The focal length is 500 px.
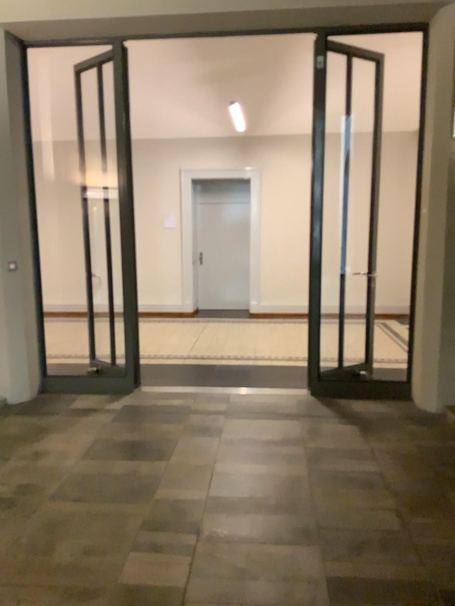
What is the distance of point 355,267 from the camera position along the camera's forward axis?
4844mm

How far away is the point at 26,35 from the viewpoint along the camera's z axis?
3.93 m

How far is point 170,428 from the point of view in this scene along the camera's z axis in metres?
3.81

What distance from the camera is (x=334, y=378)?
4.68 m

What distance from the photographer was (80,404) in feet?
14.2

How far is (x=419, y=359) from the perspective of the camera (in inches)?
162

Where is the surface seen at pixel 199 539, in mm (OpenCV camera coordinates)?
(-136, 1203, 2461)

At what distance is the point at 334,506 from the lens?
2.74m

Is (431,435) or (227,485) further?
(431,435)

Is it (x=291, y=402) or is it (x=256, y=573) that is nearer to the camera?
(x=256, y=573)

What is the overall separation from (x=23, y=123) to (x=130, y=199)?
106 centimetres

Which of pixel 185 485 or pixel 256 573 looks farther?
pixel 185 485

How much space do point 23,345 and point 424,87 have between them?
395cm

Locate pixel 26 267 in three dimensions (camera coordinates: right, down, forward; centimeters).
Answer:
(-175, -25, 434)

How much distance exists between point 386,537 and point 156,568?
3.70ft

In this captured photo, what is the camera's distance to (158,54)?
14.6ft

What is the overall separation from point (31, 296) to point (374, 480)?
3163 mm

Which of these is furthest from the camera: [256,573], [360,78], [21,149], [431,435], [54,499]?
[360,78]

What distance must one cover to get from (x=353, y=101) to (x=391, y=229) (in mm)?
1256

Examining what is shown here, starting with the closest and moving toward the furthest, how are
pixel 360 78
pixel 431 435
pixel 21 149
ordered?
1. pixel 431 435
2. pixel 21 149
3. pixel 360 78

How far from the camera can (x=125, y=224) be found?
4520 mm

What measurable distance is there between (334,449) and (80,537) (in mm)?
1750

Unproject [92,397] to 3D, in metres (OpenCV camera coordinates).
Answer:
(-1.20, 0.91, 4.48)
